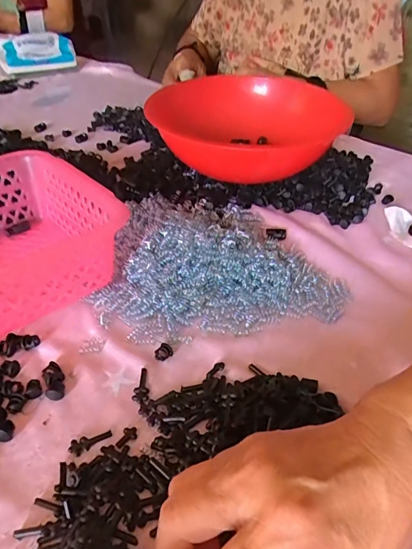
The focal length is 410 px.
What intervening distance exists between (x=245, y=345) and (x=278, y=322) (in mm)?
42

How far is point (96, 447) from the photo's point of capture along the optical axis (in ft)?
0.898

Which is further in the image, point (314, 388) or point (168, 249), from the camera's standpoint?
point (168, 249)

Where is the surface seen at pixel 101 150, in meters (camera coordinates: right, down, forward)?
(-0.161, -0.191, 0.648)

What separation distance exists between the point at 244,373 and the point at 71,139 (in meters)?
0.531

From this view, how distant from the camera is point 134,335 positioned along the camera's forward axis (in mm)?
350

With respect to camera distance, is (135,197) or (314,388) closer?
(314,388)

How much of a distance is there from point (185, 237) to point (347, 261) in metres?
0.172

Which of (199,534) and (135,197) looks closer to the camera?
(199,534)

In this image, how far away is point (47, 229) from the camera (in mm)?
475

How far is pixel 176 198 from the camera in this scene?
50.1 centimetres

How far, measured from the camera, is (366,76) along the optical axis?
766mm

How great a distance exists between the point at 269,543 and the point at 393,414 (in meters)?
0.093

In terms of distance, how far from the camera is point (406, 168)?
0.619 meters

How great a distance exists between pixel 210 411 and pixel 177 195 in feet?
0.954

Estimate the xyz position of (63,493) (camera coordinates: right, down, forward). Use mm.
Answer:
(-88, 135, 244)

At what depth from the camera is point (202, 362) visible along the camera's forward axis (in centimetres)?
33.3

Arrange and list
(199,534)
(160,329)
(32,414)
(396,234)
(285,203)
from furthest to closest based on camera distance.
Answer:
(285,203) → (396,234) → (160,329) → (32,414) → (199,534)

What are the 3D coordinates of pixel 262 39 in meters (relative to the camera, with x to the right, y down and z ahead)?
(0.111, -0.461, 0.835)

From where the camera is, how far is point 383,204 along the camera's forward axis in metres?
0.533

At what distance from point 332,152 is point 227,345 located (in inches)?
15.13

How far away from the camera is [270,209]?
512 mm

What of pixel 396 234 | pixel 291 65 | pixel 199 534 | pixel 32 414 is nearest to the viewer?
pixel 199 534
